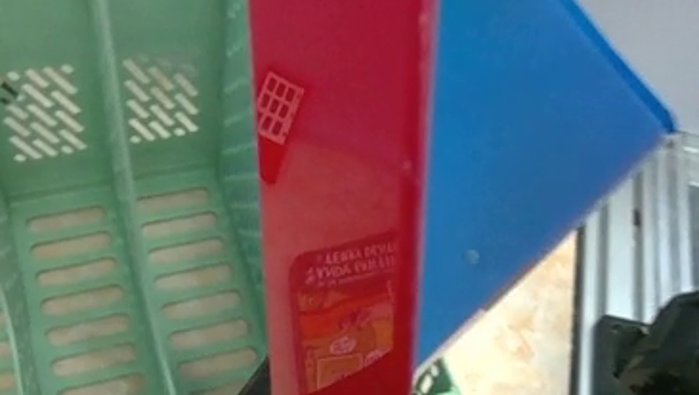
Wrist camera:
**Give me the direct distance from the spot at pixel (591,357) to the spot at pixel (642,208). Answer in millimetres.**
Around 161mm.

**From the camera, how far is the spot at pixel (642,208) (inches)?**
Around 27.9in.

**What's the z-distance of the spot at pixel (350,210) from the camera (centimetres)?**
Around 7.0cm.

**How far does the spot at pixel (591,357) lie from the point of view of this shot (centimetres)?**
Around 61.2cm.

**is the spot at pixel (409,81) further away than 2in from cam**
Yes.

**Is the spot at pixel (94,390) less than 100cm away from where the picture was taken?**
Yes.

